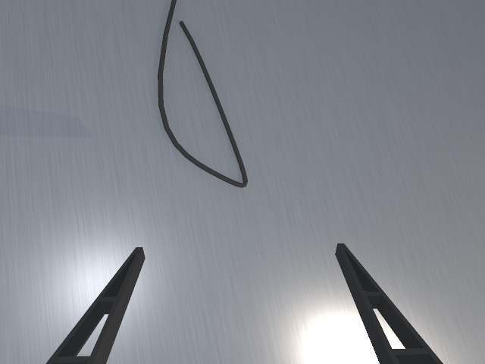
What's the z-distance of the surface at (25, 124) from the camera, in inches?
The camera sees the surface at (25, 124) at a depth of 7.5 in.
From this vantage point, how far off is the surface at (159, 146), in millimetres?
The distance from the camera to the surface at (159, 146) is 217 mm.
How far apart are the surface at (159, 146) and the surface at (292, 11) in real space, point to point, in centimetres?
The distance of the surface at (159, 146) from the surface at (292, 11) is about 21.6 cm.
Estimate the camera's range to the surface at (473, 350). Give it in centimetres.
From the viewpoint of this photo, the surface at (473, 350) is 26.9 cm away.
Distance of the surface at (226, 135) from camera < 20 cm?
No
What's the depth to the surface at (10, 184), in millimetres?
The range from the camera to the surface at (10, 184) is 178 mm.
